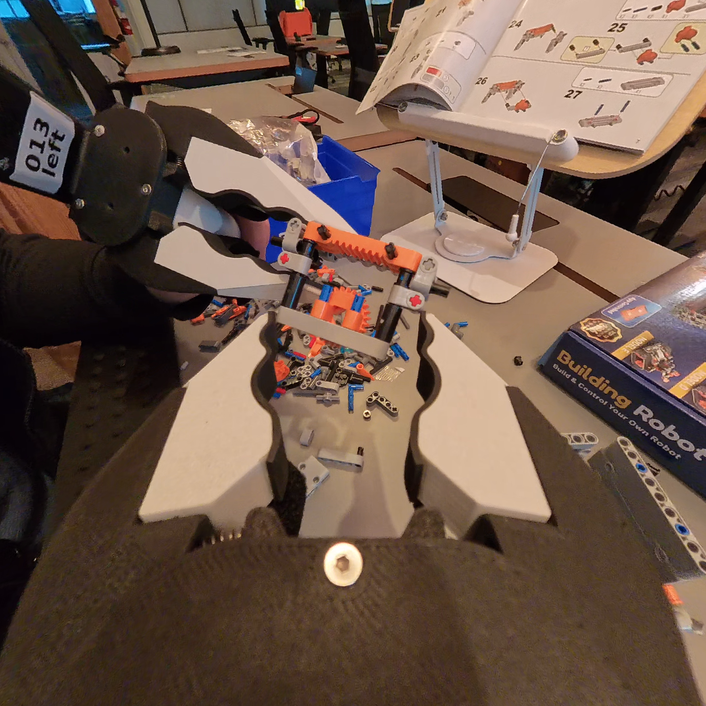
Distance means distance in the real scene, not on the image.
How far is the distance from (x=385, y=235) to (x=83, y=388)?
1.455 ft

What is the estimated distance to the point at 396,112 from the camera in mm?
403

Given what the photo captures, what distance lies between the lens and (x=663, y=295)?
311 millimetres

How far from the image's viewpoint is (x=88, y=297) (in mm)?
305

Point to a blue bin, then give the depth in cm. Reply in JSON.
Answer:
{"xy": [350, 194], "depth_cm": 45.5}

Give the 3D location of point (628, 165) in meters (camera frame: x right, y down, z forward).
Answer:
(0.235, -0.160, 0.273)

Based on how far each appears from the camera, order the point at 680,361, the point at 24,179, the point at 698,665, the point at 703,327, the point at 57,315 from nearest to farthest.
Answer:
the point at 24,179
the point at 698,665
the point at 680,361
the point at 703,327
the point at 57,315

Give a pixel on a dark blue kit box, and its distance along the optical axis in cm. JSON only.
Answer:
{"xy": [643, 367], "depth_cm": 25.6}

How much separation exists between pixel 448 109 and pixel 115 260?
0.371 metres

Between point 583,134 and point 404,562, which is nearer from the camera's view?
point 404,562

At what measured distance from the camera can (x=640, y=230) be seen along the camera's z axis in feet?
6.006

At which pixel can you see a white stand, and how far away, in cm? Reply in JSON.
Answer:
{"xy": [478, 248], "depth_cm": 47.1}

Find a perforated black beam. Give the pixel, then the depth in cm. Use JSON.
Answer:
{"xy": [383, 404], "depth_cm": 30.4}

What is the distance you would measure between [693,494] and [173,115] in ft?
1.409

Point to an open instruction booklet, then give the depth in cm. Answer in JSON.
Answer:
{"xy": [544, 58], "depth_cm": 30.8}

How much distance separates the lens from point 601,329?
0.931 ft

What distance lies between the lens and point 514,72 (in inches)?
12.64

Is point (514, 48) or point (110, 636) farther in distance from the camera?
point (514, 48)

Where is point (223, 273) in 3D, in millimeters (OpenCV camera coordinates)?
(-68, -42, 165)

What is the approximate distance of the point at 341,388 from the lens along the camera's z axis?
0.329 metres

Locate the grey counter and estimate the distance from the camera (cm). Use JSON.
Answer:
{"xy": [503, 347], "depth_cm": 35.7}

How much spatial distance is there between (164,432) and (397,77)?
1.497 feet

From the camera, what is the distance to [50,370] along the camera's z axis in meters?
1.160
